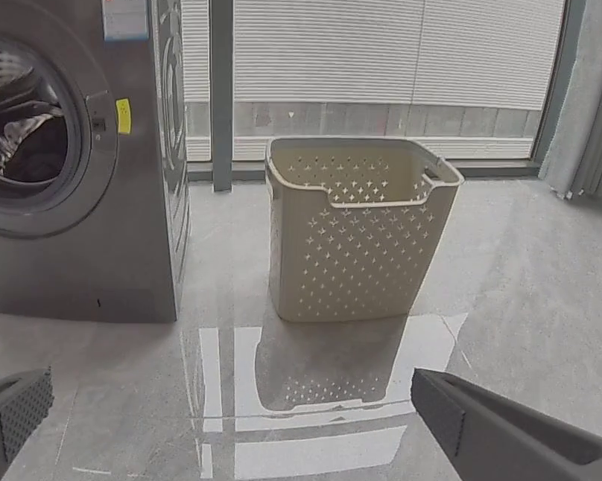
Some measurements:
Between the spot at <516, 54> and the spot at <270, 144>, which is at greater depth? the spot at <516, 54>
Need the farther of the spot at <406, 112> and the spot at <359, 274> from the camera. the spot at <406, 112>
Depth to the spot at <220, 386>, please. approx. 0.718 meters
I need to know which of the spot at <103, 115> and the spot at <44, 365> is farther from the camera. the spot at <44, 365>
Quick check: how far is the spot at <44, 365> from the spot at <270, 144>? approx. 0.678 meters
